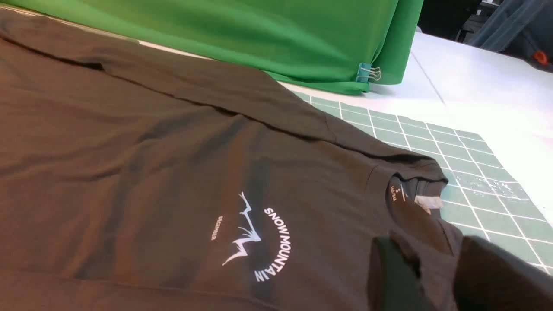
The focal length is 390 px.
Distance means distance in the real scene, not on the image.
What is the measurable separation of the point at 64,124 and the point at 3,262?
18.4 centimetres

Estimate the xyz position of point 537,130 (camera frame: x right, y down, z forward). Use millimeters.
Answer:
(461, -59, 718)

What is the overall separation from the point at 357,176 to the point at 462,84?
53.8 cm

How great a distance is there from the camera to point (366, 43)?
63.0cm

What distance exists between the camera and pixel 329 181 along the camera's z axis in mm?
437

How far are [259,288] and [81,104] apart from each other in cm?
30.6

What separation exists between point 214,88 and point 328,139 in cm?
18.5

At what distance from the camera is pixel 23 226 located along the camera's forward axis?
0.297 metres

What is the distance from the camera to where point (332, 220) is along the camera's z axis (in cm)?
38.2

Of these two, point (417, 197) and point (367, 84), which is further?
point (367, 84)

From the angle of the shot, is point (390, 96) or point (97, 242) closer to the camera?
point (97, 242)

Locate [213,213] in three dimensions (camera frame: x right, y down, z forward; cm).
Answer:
(-6.4, 4.6, 35.4)

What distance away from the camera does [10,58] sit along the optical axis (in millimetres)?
500

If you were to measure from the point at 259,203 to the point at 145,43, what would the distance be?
16.20 inches

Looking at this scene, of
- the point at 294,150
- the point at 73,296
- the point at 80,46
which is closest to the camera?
the point at 73,296

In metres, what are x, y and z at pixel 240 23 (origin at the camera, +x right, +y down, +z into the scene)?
(-0.070, -0.223, 0.628)

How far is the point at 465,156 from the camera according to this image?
56.4cm

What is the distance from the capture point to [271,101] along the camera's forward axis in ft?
1.811

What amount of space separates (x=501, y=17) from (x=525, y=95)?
0.490m

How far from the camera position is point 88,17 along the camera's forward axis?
0.636 m

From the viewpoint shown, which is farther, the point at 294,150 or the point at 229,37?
the point at 229,37

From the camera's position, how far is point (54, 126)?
1.328 ft

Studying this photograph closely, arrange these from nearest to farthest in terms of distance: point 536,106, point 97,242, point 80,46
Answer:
point 97,242, point 80,46, point 536,106
